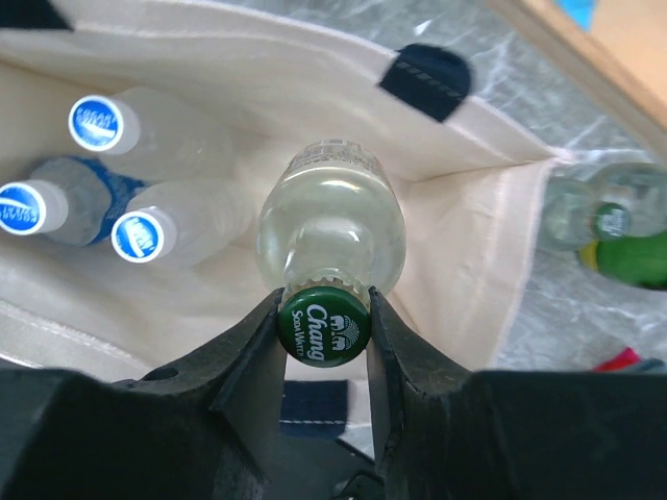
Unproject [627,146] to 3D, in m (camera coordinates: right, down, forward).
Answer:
(0.315, -0.111, 0.445)

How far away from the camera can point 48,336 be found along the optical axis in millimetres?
210

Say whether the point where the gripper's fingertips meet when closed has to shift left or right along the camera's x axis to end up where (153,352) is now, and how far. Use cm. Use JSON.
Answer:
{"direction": "left", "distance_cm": 10.4}

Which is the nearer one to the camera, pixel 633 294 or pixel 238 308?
pixel 238 308

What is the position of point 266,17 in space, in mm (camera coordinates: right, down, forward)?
(-33, -101, 179)

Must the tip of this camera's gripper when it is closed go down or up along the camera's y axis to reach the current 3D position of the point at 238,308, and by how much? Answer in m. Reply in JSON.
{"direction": "down", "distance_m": 0.029}

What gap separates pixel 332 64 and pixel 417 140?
8.2cm

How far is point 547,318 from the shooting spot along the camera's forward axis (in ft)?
1.56

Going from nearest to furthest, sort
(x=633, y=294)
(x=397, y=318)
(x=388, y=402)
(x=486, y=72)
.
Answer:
(x=388, y=402) < (x=397, y=318) < (x=486, y=72) < (x=633, y=294)

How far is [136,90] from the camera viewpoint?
27.0cm

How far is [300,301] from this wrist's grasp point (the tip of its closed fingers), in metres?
0.03

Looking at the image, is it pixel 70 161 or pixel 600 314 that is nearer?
pixel 70 161

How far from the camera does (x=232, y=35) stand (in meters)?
0.20

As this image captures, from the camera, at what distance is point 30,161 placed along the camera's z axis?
0.862 feet

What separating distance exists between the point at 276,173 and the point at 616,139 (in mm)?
371

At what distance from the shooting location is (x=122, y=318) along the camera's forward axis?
0.25 meters

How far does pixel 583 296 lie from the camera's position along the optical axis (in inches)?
18.58

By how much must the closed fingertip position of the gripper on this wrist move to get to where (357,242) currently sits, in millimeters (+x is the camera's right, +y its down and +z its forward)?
(12, -21, 17)

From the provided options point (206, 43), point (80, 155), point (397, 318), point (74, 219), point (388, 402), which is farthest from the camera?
point (80, 155)

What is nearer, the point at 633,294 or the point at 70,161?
the point at 70,161

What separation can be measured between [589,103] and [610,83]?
0.156 ft

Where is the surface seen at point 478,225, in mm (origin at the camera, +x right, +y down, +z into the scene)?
(78, -13, 234)

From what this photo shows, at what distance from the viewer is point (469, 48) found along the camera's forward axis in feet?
1.38

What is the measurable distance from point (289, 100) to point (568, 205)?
0.745 feet

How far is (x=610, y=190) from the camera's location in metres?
0.34

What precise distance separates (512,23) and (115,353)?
45.1cm

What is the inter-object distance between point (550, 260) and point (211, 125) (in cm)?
38.8
